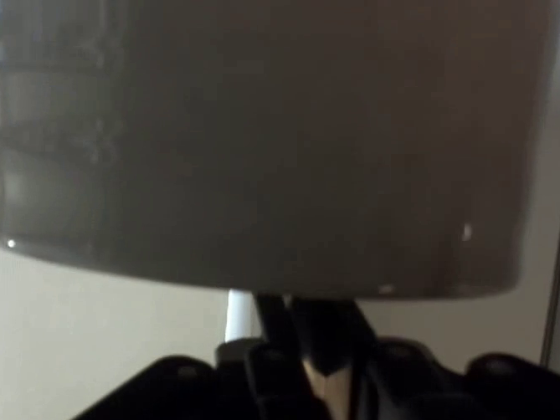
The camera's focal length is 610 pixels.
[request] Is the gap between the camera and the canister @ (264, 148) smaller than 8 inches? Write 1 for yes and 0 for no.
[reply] 1
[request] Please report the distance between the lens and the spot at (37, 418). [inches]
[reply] 34.4 inches
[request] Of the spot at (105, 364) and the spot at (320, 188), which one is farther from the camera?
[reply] the spot at (105, 364)
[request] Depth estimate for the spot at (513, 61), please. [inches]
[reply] 4.4 inches
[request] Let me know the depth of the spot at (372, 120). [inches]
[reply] 3.8 inches
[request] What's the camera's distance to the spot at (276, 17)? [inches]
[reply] 3.5 inches
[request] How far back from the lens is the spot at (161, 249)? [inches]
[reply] 3.7 inches
